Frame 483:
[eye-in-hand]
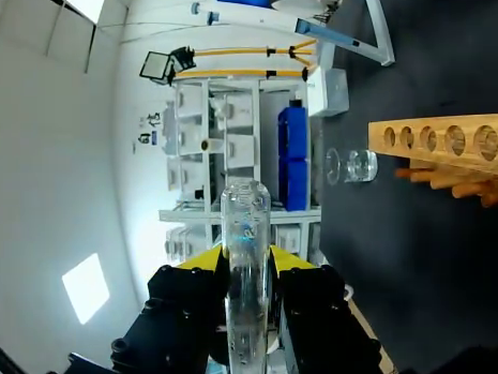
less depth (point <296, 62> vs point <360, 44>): point <360, 44>
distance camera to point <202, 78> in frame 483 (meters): 1.71
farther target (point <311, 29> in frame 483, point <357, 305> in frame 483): point <357, 305> in frame 483
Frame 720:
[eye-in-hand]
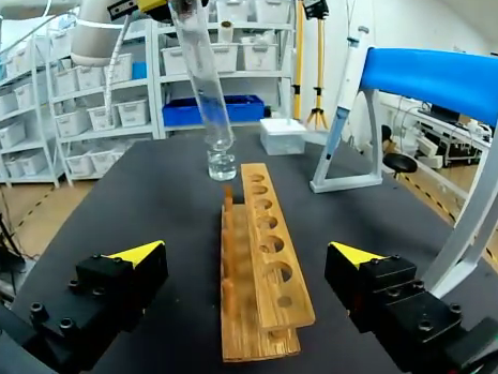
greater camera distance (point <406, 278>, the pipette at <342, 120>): pipette at <342, 120>
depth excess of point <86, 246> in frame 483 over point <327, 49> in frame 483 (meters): 1.37
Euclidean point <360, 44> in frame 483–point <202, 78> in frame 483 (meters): 1.71
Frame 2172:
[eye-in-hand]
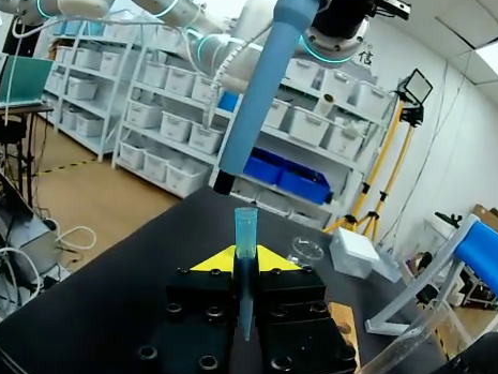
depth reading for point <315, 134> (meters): 1.64
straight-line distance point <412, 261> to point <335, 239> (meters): 2.03
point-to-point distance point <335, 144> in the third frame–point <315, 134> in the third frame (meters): 0.20
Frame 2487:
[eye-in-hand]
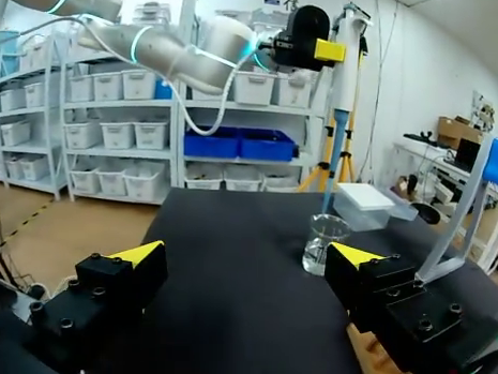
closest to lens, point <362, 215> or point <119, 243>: point <362, 215>
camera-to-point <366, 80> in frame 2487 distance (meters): 2.03
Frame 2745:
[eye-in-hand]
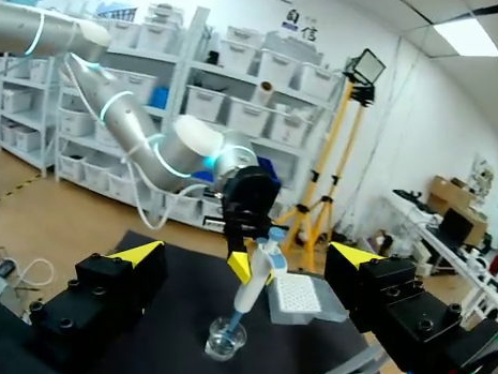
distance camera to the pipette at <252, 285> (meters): 0.27
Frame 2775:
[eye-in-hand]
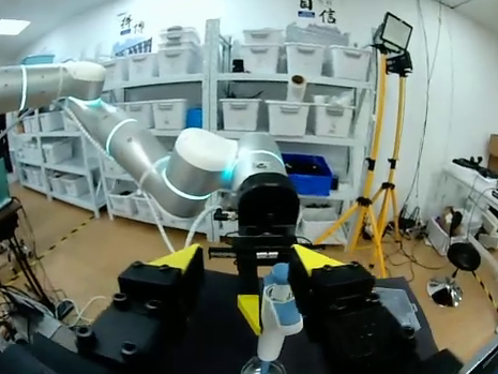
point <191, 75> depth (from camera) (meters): 1.48
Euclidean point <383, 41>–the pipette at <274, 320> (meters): 1.51
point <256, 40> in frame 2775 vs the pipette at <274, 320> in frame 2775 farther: point <256, 40> in frame 2775
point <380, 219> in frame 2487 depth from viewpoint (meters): 0.45
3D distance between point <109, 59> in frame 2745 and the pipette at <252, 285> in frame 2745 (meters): 2.45
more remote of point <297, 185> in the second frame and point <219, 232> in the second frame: point <297, 185> in the second frame
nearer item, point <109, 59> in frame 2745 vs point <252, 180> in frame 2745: point <252, 180> in frame 2745
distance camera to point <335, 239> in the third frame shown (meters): 0.58
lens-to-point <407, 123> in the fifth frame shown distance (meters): 2.13
